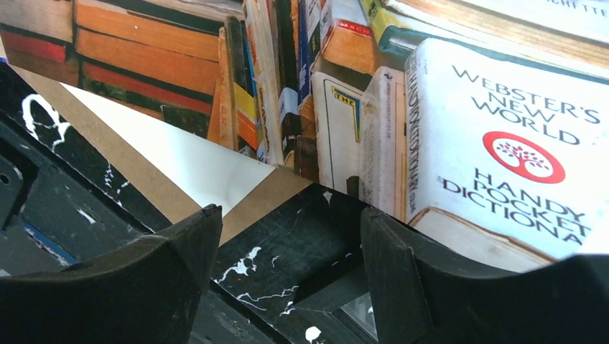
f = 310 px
Can you tell me whether the spot at pixel (32,92) or the spot at pixel (170,49) is closer to the camera?
the spot at pixel (170,49)
